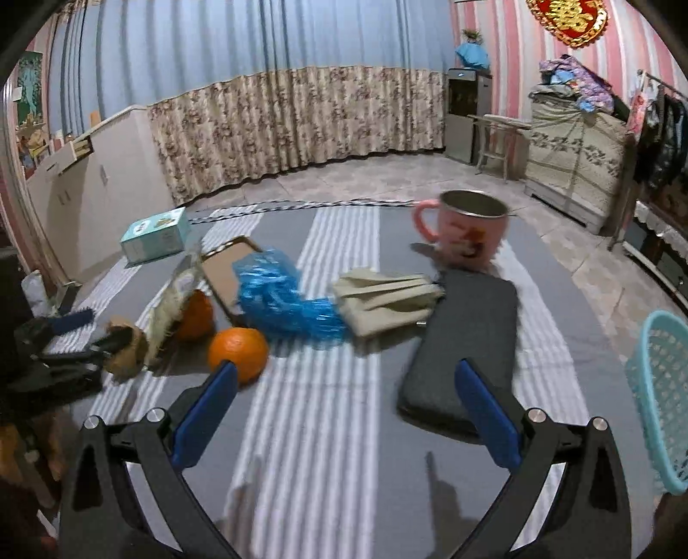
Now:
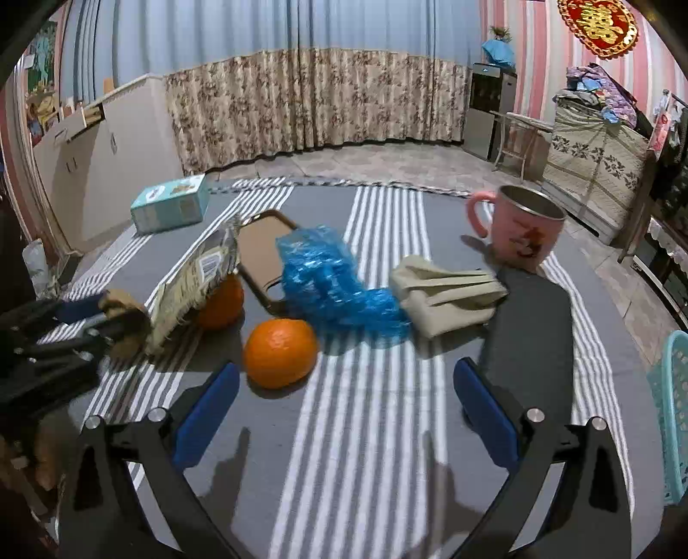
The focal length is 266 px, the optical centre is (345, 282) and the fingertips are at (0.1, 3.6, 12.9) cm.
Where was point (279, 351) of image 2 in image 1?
[232, 354]
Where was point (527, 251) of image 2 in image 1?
[470, 251]
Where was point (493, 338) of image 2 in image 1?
[429, 336]
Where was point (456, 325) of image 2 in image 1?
[387, 326]
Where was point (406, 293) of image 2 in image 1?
[342, 301]
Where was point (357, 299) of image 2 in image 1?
[294, 308]
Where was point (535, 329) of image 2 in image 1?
[473, 325]
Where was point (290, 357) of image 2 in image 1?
[242, 359]
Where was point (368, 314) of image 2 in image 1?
[305, 320]
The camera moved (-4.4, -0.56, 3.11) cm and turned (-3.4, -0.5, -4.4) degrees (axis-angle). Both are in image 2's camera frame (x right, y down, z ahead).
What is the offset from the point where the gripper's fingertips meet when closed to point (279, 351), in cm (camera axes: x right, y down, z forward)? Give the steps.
Same point in image 1: (232, 354)
Lens distortion: too large to triangulate
Depth by eye ≈ 14.1 cm
Right of the camera ≈ -3.7 cm
Down from the camera ≈ 3.8 cm
From the fingertips = (right, down, depth) - fingertips = (-3.7, 3.8, 14.1) - (0.1, 3.6, 12.9) = (-3.8, 0.2, 1.2) cm
Would the fingertips close on that exact spot? maybe
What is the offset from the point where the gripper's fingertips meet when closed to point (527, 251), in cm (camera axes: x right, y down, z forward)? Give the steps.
Same point in image 1: (470, 251)
Lens distortion: too large to triangulate
Depth by eye ≈ 20.8 cm
Right of the camera ≈ 17.3 cm
Down from the camera ≈ -3.0 cm
From the fingertips = (right, down, depth) - fingertips = (17.3, -3.0, 20.8) - (0.1, 3.6, 12.9) = (17.2, -6.6, 7.9) cm
Would the fingertips close on that exact spot? no
